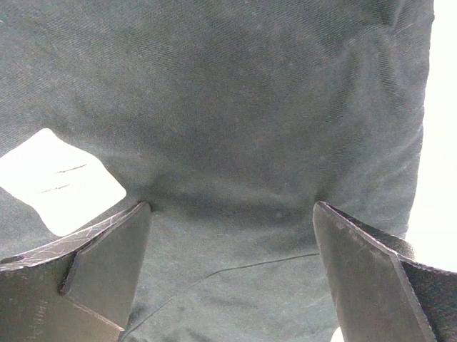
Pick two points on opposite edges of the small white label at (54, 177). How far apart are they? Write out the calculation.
Real size ≈ 5.0 cm
Endpoints: (19, 146), (98, 216)
Size in the image = √((98 − 19)² + (216 − 146)²) = 106 px
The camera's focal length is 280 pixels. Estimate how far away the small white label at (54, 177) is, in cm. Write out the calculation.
Depth = focal length × real size / size in the image = 280 × 5.0 / 106 = 13.2 cm
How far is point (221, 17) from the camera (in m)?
0.102
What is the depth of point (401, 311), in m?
0.072
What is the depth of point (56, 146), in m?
0.128
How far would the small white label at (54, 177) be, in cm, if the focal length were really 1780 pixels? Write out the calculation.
Depth = focal length × real size / size in the image = 1780 × 5.0 / 106 = 84.0 cm
